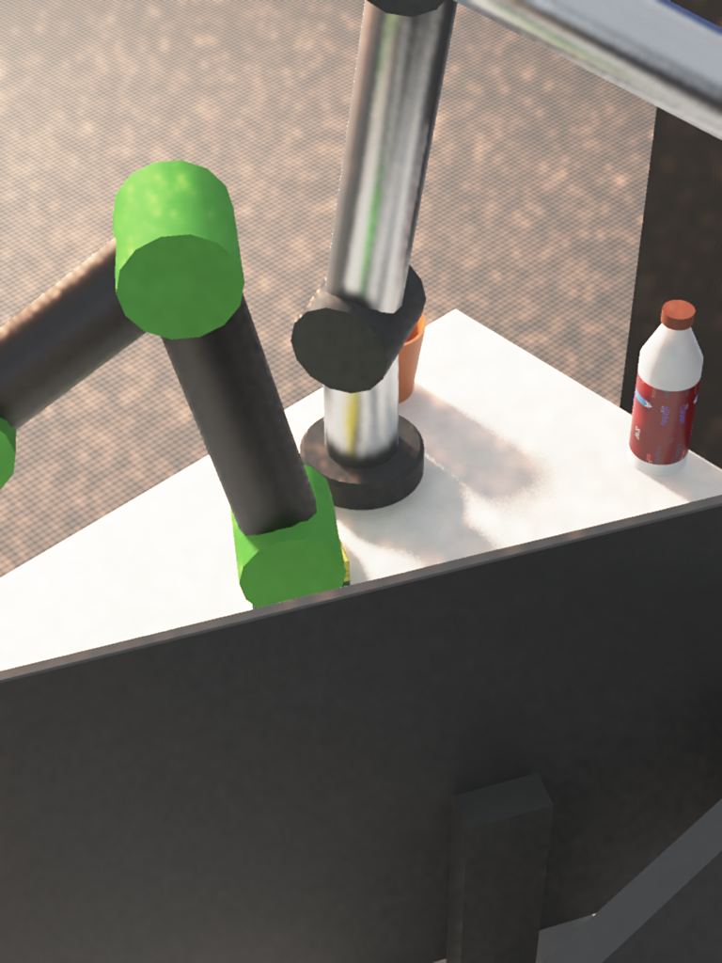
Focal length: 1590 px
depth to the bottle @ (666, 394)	1.5 metres
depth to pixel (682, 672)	1.0 metres
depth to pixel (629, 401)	2.2 metres
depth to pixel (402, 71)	1.2 metres
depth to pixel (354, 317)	1.4 metres
